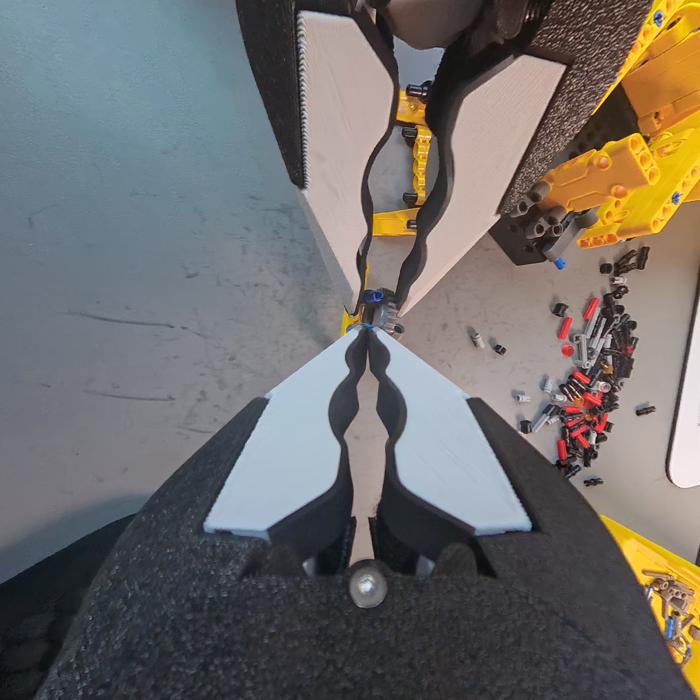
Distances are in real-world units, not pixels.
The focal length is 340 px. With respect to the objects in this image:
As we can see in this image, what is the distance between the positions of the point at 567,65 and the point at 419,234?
0.06 m

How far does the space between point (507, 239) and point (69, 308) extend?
0.23m

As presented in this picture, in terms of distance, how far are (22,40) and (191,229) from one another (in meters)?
0.09

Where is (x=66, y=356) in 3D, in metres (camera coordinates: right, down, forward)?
(-0.130, 0.004, 0.167)

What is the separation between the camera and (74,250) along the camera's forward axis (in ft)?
0.53

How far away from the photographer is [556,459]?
25.3 centimetres

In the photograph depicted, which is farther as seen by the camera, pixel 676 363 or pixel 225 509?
pixel 676 363

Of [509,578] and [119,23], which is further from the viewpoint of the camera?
[119,23]

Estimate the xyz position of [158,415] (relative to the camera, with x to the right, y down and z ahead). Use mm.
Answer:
(-97, 34, 180)

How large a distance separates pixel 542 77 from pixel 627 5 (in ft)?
0.06

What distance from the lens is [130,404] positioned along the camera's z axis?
176mm

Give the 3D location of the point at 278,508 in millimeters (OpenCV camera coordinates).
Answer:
(-14, 31, 66)

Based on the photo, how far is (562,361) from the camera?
24.1 centimetres

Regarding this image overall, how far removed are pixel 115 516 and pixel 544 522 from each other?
0.670 ft

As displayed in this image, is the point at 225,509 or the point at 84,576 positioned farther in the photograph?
the point at 84,576

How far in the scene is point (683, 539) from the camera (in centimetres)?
30.8

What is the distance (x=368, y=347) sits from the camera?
0.450 feet

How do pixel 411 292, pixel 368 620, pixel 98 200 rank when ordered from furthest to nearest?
pixel 98 200
pixel 411 292
pixel 368 620

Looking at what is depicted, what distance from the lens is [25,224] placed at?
15.7 cm

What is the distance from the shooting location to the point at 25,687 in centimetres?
16.1

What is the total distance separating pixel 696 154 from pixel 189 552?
250 mm

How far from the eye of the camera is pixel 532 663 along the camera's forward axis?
0.04m

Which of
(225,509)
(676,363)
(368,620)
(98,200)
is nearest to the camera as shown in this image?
(368,620)
